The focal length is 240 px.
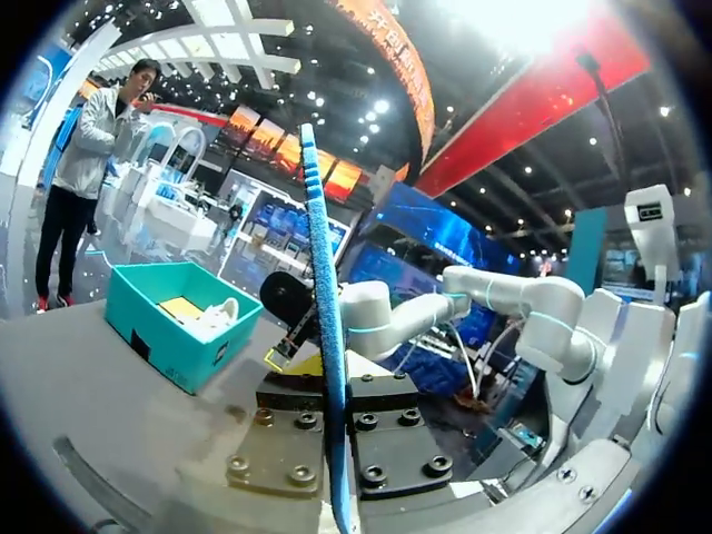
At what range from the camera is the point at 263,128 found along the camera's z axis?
5591 mm

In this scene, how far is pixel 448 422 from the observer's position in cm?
227.4

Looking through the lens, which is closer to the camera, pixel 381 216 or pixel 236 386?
pixel 236 386

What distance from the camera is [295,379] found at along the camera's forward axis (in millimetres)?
81

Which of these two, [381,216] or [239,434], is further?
[381,216]

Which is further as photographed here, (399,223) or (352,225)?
(352,225)

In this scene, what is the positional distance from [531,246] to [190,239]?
866.1 cm

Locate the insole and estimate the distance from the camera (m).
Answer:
(322, 278), 0.082 m

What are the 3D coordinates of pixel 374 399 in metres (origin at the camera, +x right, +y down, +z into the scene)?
(0.009, 0.045, 0.071)

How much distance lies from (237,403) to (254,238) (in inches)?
210.17

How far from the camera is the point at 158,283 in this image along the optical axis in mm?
503

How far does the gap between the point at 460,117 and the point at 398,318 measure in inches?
184.34

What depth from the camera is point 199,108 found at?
502.7cm

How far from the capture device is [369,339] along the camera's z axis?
48.6 cm

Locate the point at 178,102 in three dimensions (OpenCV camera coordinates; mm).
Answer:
(-5579, -5362, 4729)

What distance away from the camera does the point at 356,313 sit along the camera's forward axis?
0.481 metres

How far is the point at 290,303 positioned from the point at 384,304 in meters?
0.228

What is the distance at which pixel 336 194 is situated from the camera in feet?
19.689
